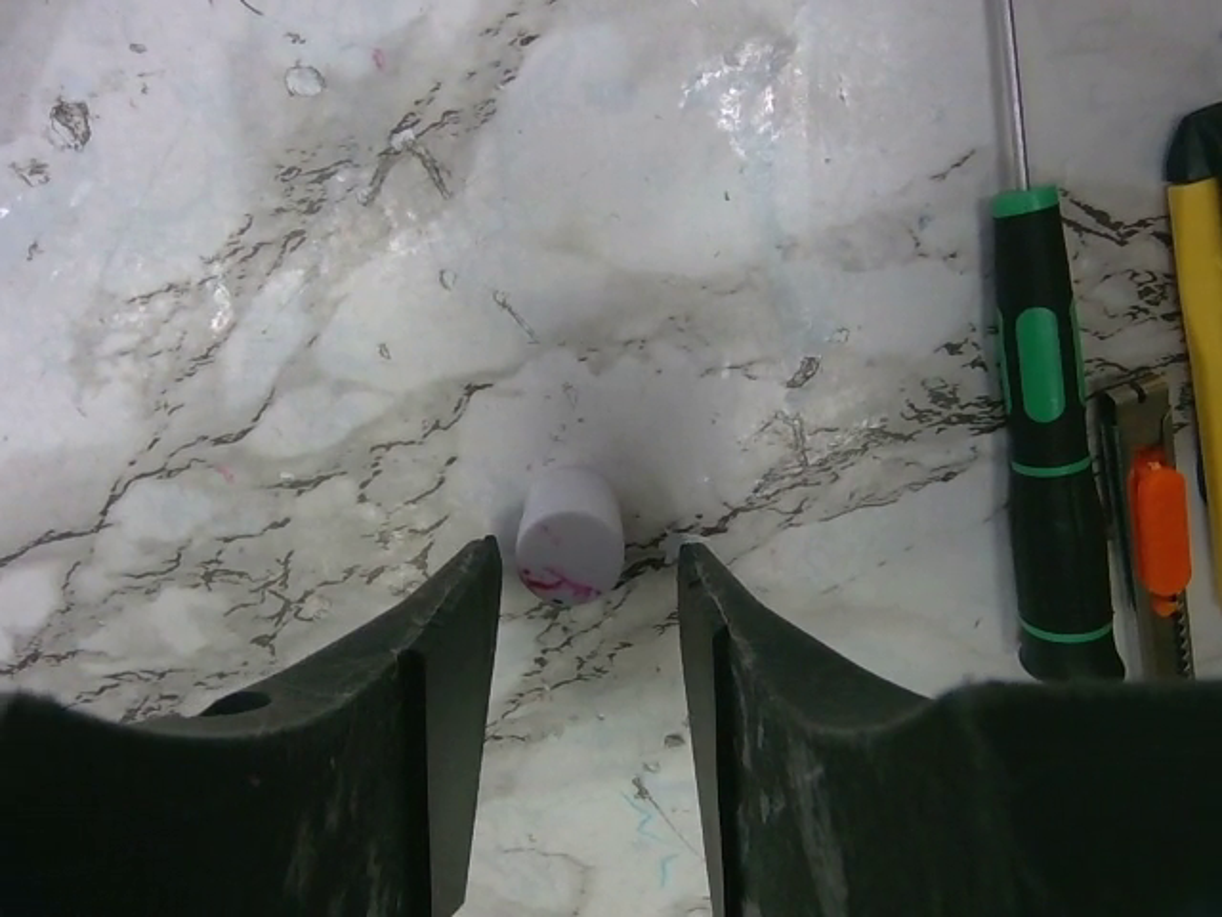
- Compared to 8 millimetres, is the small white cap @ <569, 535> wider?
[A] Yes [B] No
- [A]
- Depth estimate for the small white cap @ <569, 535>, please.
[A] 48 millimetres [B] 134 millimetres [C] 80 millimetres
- [B]
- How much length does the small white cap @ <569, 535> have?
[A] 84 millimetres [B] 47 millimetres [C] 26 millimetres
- [C]
